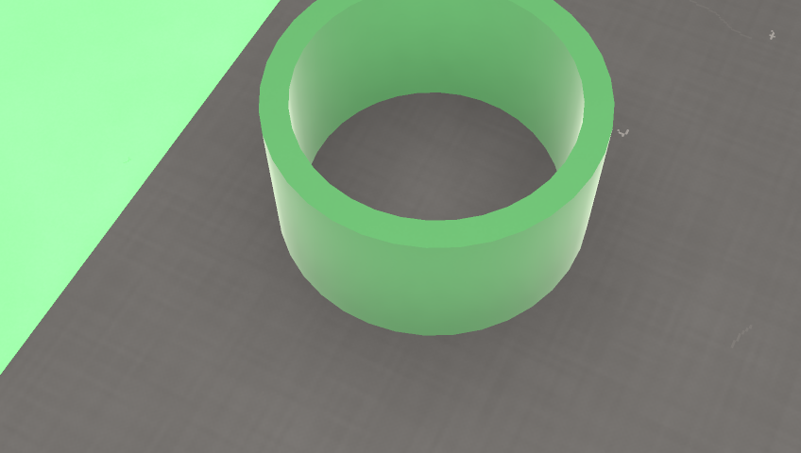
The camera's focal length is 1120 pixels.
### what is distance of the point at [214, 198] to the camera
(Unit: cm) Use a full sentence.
The estimated depth of the point at [214, 198] from the camera is 32.9 cm.

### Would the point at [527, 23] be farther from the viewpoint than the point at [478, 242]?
Yep.

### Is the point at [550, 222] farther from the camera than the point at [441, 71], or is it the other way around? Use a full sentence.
Between the point at [550, 222] and the point at [441, 71], the object deeper in the scene is the point at [441, 71].

